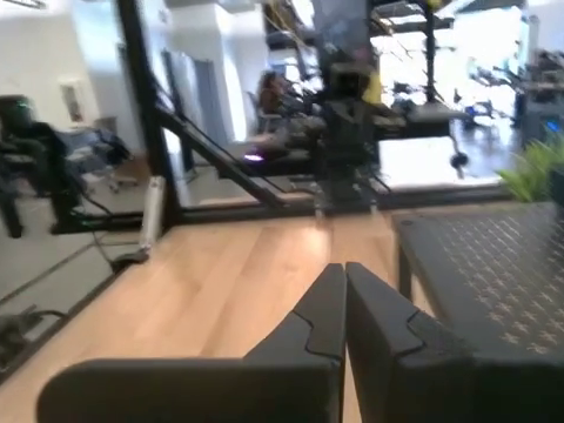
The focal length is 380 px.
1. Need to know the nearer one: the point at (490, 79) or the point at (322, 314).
The point at (322, 314).
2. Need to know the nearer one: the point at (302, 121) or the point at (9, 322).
The point at (9, 322).
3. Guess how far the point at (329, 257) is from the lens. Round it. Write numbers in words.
Twenty-two inches.
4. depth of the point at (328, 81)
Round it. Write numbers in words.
Twenty-four inches.
